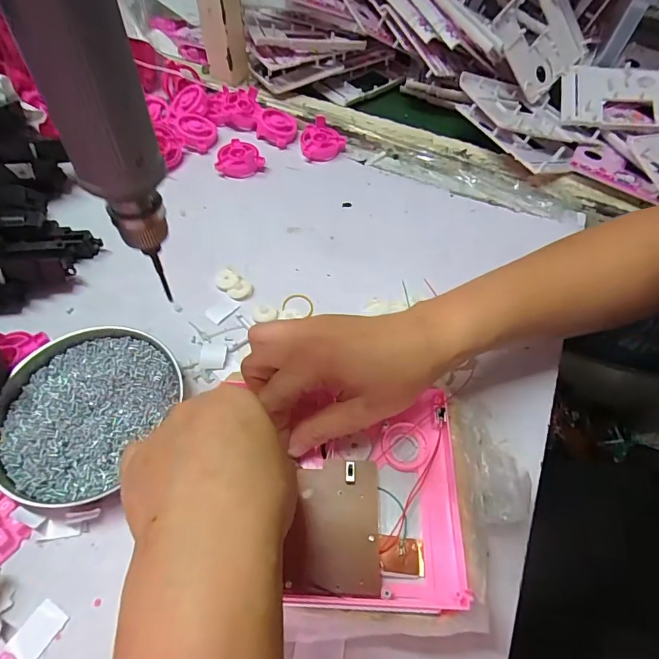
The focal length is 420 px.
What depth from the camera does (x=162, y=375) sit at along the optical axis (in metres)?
0.33

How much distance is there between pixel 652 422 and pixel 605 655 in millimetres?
834

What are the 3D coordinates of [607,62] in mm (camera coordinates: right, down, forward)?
(361, -347, 545)

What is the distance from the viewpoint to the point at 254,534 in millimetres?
152

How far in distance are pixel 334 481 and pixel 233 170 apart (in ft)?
1.23

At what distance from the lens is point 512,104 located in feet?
1.72

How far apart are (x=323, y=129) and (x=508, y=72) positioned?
0.25m

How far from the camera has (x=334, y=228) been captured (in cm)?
44.9

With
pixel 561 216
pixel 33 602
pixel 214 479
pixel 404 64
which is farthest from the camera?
pixel 404 64

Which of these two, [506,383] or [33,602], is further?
[506,383]

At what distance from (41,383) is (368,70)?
22.47 inches

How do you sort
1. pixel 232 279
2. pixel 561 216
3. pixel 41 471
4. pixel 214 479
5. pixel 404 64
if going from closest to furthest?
pixel 214 479 → pixel 41 471 → pixel 232 279 → pixel 561 216 → pixel 404 64

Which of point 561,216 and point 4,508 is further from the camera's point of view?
point 561,216

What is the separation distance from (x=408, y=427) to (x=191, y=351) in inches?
7.65

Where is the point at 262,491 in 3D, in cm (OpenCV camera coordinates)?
(-2.7, 6.5, 16.9)

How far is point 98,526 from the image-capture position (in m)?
0.29

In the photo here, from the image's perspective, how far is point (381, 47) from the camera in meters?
0.57

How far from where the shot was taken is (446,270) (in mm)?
424

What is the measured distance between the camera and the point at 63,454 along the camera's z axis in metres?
0.30

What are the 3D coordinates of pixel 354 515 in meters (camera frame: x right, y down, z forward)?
(0.015, 0.115, 0.258)

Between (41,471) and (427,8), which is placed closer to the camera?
(41,471)

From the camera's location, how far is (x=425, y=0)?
501 millimetres

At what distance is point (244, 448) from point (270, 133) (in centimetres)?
44.2
